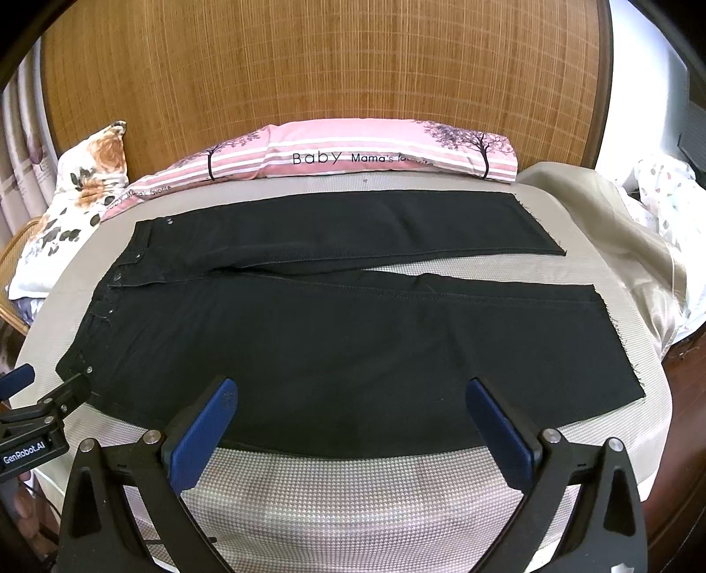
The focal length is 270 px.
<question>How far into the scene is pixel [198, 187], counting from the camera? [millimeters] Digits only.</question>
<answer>505</answer>
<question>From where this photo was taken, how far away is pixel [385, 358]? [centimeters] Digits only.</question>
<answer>24.3</answer>
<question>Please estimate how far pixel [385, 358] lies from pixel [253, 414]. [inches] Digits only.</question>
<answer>5.1</answer>
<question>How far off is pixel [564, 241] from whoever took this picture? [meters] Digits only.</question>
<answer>0.360</answer>
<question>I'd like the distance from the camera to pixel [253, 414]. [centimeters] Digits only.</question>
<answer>20.7</answer>
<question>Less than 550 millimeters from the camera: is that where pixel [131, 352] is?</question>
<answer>yes</answer>
